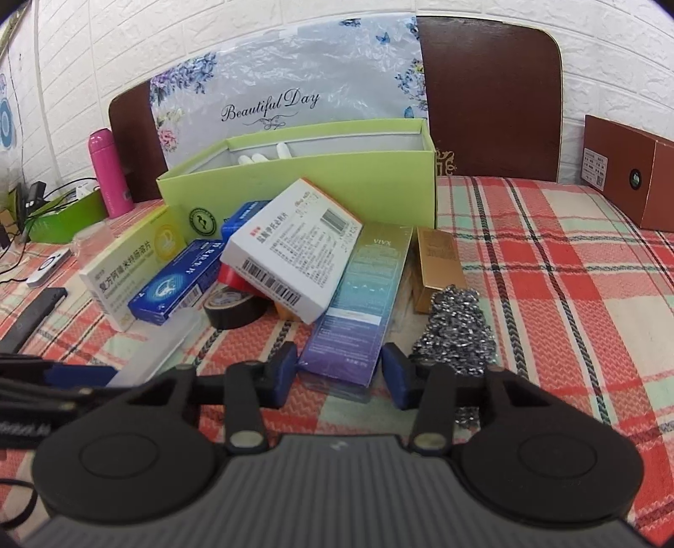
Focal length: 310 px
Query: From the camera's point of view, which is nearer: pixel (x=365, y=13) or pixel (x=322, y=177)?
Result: Pixel (x=322, y=177), by the look of it.
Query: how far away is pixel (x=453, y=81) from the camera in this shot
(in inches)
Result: Close to 14.0 in.
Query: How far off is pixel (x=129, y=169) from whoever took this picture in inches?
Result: That's 22.1 in.
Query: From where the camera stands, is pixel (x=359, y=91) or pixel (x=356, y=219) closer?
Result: I'd say pixel (x=356, y=219).
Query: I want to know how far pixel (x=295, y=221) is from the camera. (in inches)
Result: Close to 8.0 in.
